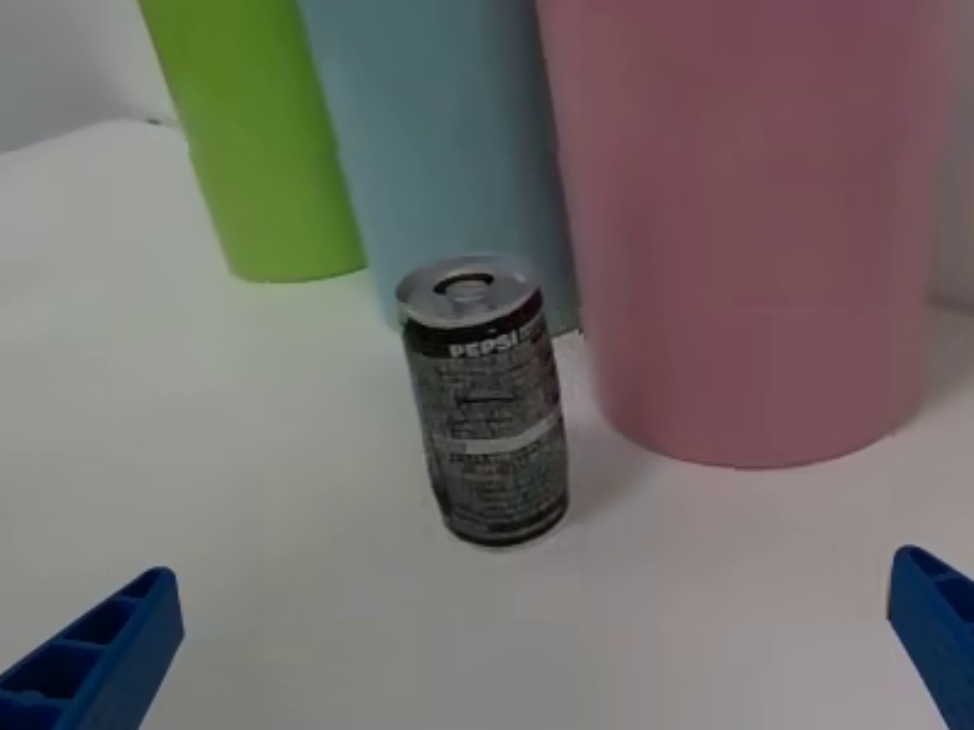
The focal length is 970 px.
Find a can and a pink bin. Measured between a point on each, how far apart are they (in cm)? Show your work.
Can: at (487, 399), depth: about 33.9 cm
Pink bin: at (760, 150), depth: about 32.8 cm
Offset in the image plane: about 12.7 cm
Depth offset = 33.9 - 32.8 = 1.1 cm
Straight-line distance = sqrt(offset in the image plane^2 + depth offset^2) = sqrt(12.7^2 + 1.1^2) = 12.7 cm
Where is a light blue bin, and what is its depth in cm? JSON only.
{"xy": [430, 79], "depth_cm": 43.6}
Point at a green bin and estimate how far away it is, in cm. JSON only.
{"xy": [247, 79], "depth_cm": 54.8}
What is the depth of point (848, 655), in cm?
30.8
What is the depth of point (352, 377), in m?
0.503
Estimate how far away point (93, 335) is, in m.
0.585
